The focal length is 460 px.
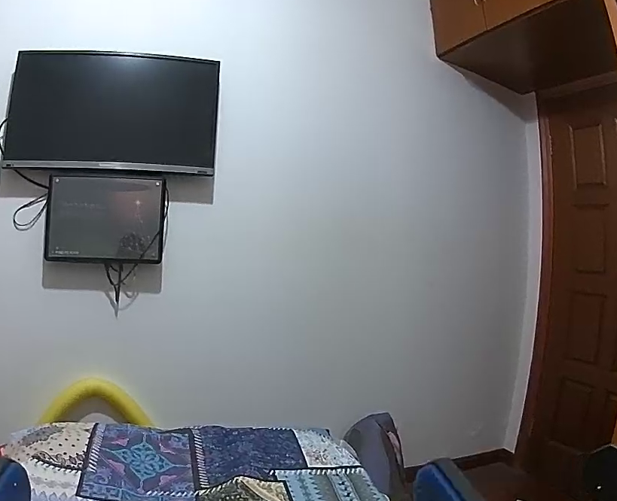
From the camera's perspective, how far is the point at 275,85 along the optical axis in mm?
1721

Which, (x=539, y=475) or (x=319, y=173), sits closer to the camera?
(x=319, y=173)

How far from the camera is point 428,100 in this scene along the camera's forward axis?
2.027 metres

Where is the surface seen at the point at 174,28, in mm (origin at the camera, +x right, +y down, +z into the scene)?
(-460, -858, 1566)

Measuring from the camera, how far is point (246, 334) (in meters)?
1.648

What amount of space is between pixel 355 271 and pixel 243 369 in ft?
1.910

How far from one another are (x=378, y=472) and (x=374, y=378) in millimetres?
418

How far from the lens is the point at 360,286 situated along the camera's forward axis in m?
1.846

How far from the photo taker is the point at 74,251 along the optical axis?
1.339m

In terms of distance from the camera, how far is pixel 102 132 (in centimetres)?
138.8

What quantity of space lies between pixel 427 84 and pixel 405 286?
945 mm

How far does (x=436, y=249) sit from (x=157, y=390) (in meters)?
1.308

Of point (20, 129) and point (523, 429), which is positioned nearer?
point (20, 129)

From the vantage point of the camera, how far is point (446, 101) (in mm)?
2075

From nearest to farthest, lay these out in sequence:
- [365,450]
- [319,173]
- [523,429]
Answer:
[365,450], [319,173], [523,429]

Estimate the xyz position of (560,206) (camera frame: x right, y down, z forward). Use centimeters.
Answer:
(128.5, -26.9, 211.2)

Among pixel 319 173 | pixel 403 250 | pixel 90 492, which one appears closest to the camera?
pixel 90 492

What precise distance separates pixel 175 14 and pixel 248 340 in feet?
4.193

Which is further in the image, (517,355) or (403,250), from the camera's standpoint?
(517,355)

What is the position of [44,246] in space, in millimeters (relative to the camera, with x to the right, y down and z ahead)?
(-830, -38, 1310)

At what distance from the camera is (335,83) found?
5.999 ft

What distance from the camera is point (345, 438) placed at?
1.731 meters

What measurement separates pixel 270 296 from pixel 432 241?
783mm
